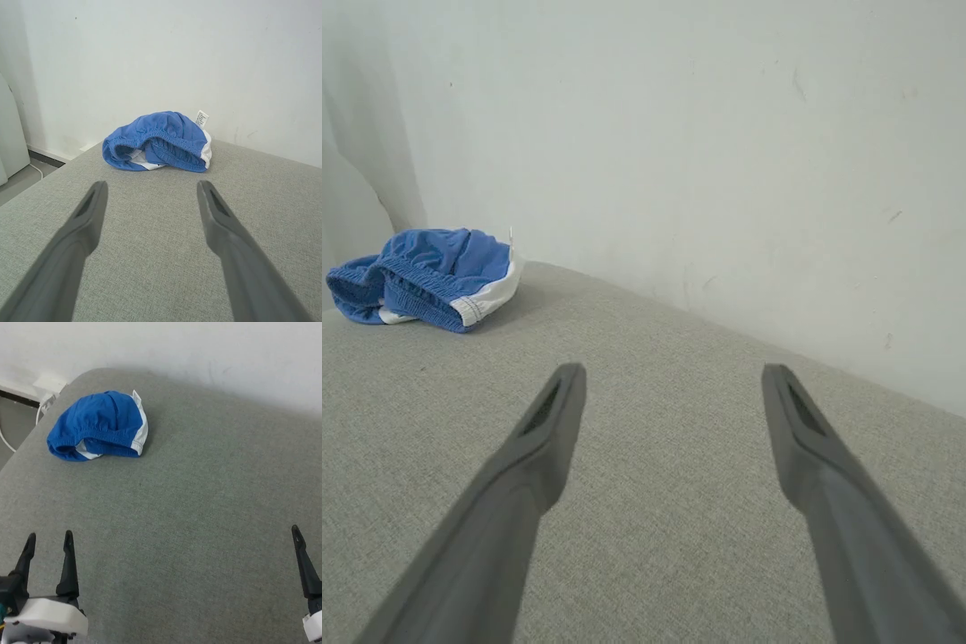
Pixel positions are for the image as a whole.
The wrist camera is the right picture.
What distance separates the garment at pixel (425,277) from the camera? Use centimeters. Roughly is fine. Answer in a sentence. Relative to the camera, the garment at pixel (425,277) sits at a depth of 39 cm.
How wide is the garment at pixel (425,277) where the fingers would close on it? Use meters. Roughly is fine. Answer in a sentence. A grasp on the garment at pixel (425,277) requires a jaw opening of about 0.09 m.
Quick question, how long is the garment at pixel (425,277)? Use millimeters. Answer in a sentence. The true length of the garment at pixel (425,277), not its pixel size, is 174 mm.
